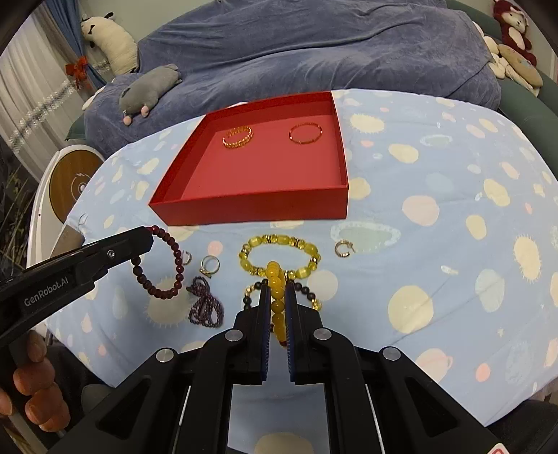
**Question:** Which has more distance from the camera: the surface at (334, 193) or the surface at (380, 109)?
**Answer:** I'd go with the surface at (380, 109).

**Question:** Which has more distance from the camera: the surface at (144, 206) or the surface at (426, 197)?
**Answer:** I'd go with the surface at (144, 206).

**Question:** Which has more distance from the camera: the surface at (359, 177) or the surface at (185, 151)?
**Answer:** I'd go with the surface at (185, 151).

